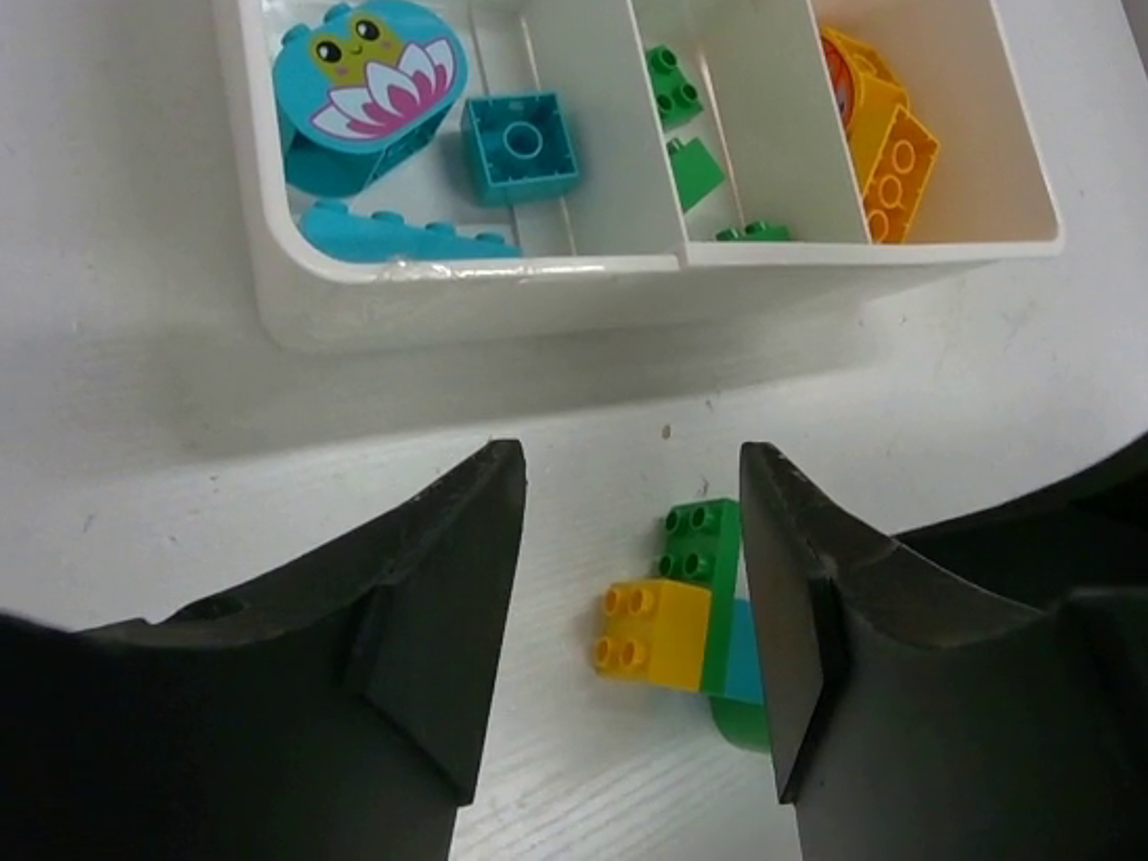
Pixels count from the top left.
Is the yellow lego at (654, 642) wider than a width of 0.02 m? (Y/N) Y
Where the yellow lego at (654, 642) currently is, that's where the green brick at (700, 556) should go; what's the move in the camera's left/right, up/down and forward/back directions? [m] left: 0.015; down: 0.021; back: 0.022
